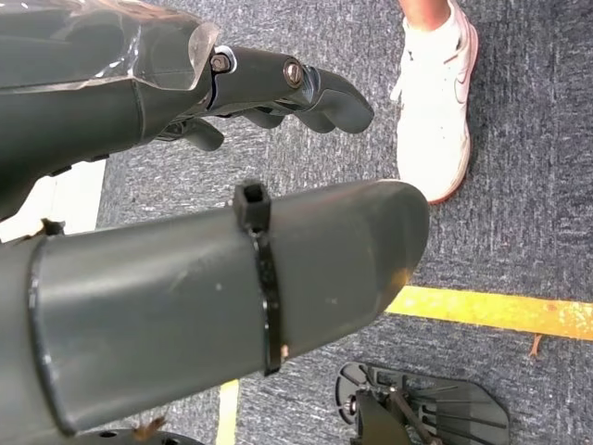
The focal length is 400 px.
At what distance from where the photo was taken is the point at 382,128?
0.690 meters

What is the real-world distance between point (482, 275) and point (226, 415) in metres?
0.529

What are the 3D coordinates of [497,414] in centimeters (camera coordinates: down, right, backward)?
(24.5, 25.4, -52.8)

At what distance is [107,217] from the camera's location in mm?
1065

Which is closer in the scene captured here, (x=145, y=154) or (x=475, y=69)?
(x=475, y=69)

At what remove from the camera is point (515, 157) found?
574 millimetres

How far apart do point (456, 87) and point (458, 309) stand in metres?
0.305

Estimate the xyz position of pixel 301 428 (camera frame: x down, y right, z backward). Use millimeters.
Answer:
(350, 7, -680)

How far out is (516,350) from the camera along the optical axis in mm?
538

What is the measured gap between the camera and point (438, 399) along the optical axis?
1.840ft

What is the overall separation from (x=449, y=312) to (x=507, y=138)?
0.259 metres

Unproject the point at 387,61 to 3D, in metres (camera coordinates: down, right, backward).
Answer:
(-0.279, 0.157, -0.703)

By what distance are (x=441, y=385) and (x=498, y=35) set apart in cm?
51.3

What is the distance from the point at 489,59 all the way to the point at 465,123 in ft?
0.396

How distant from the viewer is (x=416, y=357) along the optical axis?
1.969ft

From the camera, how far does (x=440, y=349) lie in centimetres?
58.4

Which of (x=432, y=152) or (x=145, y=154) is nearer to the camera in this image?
(x=432, y=152)

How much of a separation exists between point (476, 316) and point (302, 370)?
0.970 ft

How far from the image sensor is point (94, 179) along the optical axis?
44.32 inches

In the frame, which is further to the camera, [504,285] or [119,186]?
[119,186]

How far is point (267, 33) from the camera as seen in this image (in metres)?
0.860
